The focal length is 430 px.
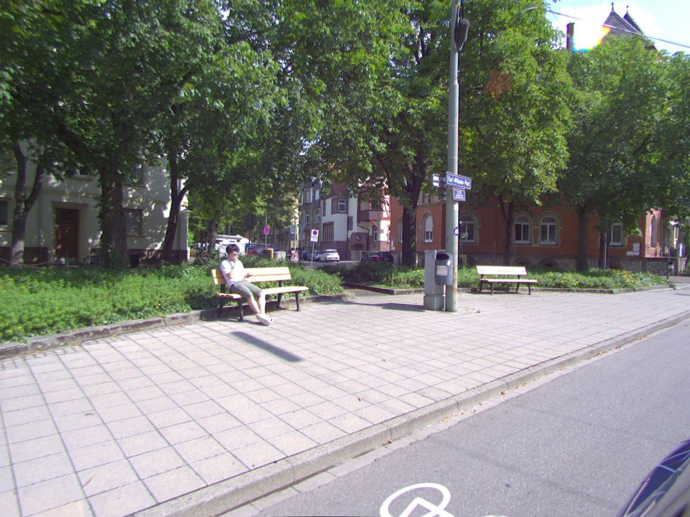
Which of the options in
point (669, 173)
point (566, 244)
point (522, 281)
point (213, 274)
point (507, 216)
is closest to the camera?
point (213, 274)

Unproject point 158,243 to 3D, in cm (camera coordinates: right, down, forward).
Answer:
(-1197, -91, 2690)

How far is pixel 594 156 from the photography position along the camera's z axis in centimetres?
1820

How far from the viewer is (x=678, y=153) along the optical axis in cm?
1772

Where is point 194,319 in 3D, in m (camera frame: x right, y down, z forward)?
(-2.54, 0.98, 7.12)

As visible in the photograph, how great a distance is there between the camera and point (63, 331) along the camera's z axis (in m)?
5.27

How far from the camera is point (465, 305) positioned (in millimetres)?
10684

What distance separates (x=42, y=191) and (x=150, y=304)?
2059 centimetres

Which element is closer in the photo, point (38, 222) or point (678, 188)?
point (678, 188)

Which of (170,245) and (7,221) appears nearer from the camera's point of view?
(7,221)

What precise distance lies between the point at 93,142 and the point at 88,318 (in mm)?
6231

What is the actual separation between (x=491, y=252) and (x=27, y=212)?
31653mm

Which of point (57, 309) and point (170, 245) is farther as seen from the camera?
point (170, 245)

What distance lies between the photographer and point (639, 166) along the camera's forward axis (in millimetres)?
21224

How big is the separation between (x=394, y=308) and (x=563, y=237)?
99.6 feet

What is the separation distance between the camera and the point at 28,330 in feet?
16.6

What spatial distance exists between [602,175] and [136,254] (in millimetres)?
25222

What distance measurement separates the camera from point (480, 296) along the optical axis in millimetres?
12641

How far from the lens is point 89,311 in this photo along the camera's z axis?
5.72 metres

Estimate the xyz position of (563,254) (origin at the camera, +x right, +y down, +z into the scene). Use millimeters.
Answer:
(17378, -314, 34897)

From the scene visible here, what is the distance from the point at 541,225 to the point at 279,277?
3169 cm

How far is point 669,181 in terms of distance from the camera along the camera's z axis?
17.3 metres

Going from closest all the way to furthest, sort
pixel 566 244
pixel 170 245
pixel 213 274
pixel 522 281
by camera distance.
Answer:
pixel 213 274 < pixel 522 281 < pixel 170 245 < pixel 566 244
